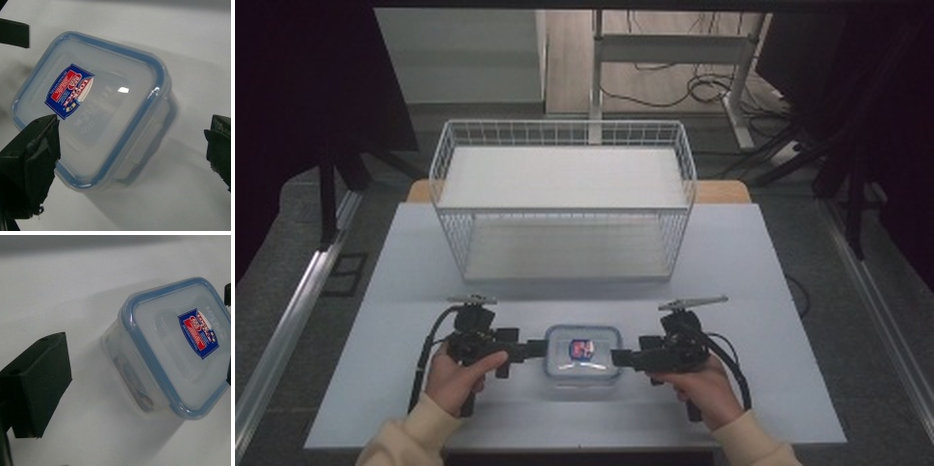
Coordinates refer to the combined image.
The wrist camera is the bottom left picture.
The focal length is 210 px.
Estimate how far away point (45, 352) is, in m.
0.081
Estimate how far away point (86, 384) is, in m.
0.151
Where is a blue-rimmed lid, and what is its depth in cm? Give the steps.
Position in the image: (181, 339)
Edges: (158, 288), (220, 394)
Size in pixels = sqrt((220 - 158)^2 + (394 - 288)^2) = 123 px
Real size: about 8.8 cm
Distance from the camera = focal length * real size / size in pixels = 210 * 8.8 / 123 = 15.0 cm
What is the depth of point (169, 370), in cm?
13.0
